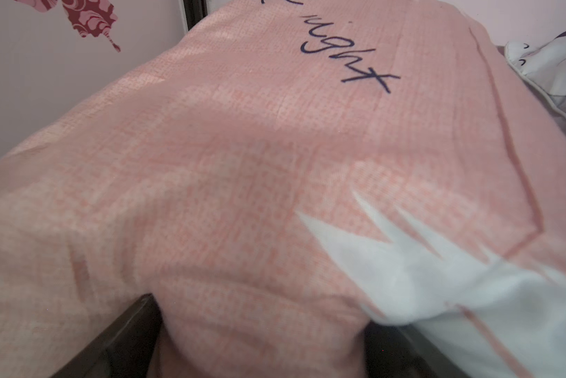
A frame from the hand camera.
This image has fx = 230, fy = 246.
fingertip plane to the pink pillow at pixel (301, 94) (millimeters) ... 46
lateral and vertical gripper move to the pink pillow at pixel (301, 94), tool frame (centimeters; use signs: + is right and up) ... 2.1, 7.3
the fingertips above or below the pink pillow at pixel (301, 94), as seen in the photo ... below
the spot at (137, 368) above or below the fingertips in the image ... below
